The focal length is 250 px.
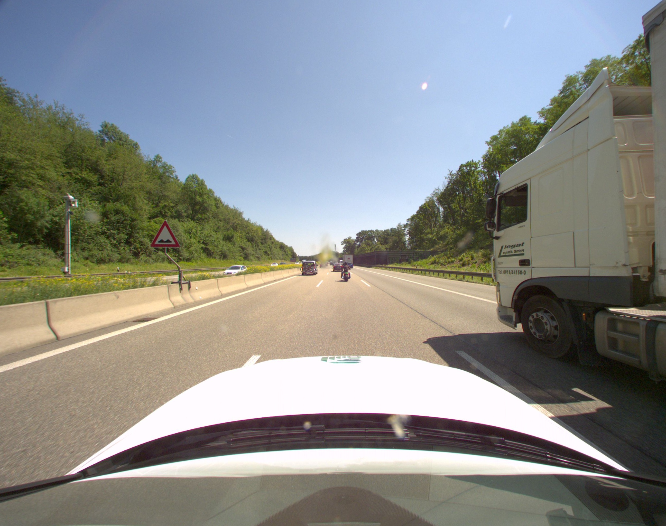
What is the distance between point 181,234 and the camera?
164ft

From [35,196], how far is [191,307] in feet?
122

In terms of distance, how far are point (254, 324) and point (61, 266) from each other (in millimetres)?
37302

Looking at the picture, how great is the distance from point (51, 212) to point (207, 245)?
32767mm

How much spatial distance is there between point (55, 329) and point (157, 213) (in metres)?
63.6

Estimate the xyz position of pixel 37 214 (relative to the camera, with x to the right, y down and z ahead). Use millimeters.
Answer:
(-33854, -5279, 28117)

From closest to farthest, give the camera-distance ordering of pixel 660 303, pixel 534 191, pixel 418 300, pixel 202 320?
pixel 660 303 < pixel 534 191 < pixel 202 320 < pixel 418 300

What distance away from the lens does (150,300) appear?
7.81 meters

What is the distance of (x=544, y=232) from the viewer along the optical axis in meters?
3.92

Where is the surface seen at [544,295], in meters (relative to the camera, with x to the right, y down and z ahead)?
(3.47, 0.56, 4.18)

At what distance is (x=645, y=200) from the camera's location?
8.58 feet

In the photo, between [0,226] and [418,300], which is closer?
[418,300]

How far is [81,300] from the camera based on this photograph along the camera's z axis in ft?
18.8

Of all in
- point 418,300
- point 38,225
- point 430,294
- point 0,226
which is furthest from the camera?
point 38,225

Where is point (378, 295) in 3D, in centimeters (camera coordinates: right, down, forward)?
(192, 157, 1159)

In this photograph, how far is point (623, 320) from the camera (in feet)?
9.58

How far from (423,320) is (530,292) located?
8.92 ft

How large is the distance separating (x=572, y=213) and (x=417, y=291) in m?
9.97

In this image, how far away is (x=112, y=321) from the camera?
6.27 m

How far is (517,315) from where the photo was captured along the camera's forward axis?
468cm

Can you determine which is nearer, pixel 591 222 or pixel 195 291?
pixel 591 222

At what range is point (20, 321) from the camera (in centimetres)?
462
